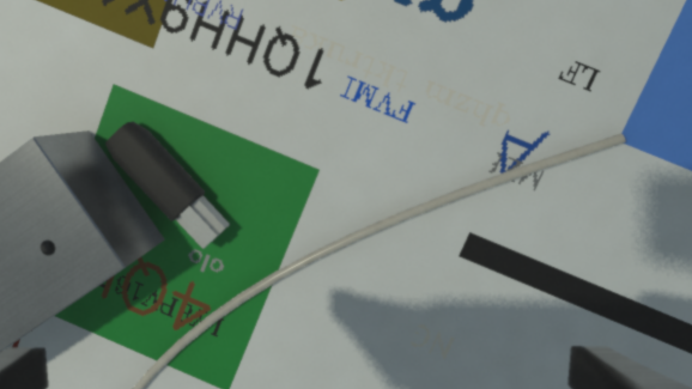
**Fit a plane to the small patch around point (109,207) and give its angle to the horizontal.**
90°

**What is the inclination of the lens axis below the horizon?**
80°

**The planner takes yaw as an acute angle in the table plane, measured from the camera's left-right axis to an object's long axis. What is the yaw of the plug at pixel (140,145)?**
48°

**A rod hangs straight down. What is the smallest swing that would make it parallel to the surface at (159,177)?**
89°

